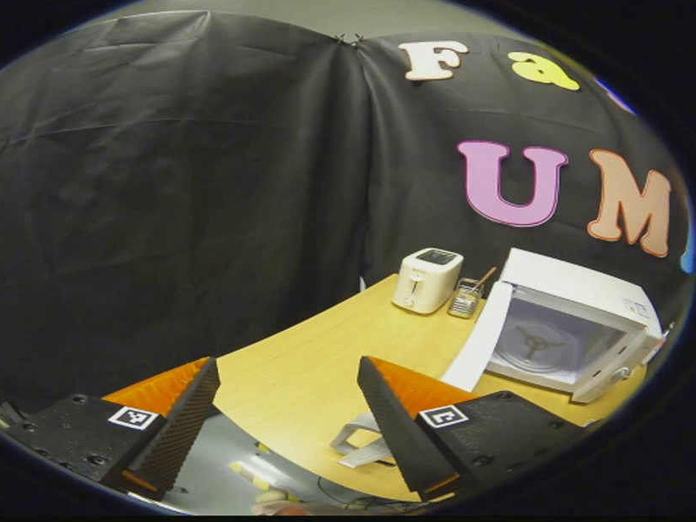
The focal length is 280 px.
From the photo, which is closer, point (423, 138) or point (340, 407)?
point (340, 407)

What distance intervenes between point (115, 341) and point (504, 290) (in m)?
0.845

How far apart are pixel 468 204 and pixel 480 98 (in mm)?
384

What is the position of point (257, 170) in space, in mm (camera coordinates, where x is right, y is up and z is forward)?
(-234, 281, 663)

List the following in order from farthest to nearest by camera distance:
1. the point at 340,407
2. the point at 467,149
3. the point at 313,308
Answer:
the point at 313,308, the point at 467,149, the point at 340,407

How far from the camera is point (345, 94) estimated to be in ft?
2.523

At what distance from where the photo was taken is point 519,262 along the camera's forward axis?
0.455 meters

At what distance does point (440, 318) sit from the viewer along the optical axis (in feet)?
2.217

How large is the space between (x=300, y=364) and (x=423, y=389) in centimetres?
40.8

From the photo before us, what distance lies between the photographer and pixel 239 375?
0.407 m

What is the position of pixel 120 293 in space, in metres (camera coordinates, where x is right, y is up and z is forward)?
(-0.534, -0.091, 0.473)

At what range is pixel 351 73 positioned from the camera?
75.0cm

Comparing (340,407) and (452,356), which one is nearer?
(340,407)

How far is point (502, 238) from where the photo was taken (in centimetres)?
70.1

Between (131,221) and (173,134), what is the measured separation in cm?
25.8

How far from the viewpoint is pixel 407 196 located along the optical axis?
0.861 m

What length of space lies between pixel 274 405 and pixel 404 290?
443mm

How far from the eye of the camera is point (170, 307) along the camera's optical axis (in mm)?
580

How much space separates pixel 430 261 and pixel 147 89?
0.863 metres

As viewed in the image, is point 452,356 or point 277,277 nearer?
point 452,356

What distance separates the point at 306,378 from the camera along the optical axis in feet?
1.413

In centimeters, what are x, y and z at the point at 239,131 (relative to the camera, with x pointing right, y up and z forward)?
(-26.7, 39.5, 59.9)

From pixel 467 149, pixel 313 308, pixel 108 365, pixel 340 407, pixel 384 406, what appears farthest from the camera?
pixel 313 308
